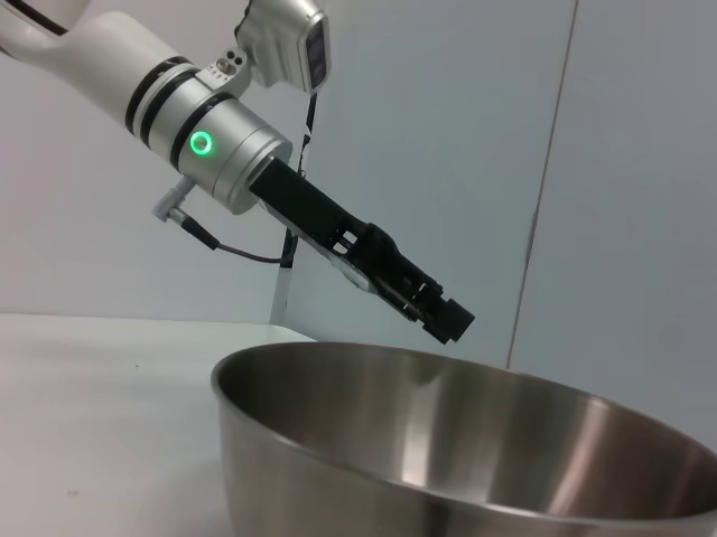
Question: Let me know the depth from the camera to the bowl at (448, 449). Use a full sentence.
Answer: Looking through the camera, the bowl at (448, 449) is about 38.6 cm away.

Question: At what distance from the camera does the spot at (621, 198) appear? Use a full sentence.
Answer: The distance from the camera to the spot at (621, 198) is 59.3 cm.

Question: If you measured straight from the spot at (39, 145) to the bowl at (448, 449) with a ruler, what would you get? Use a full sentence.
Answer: The spot at (39, 145) and the bowl at (448, 449) are 55.0 cm apart.

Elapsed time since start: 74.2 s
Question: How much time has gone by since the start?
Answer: 74.2 seconds

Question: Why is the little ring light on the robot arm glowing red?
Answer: The ring light on the arm is actually glowing green, not red.

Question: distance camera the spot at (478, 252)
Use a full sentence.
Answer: The z-distance from the camera to the spot at (478, 252) is 71.2 cm.

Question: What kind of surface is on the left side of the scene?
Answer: A plain white surface

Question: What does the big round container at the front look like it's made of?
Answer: It seems to be made of brushed metal, probably stainless steel.

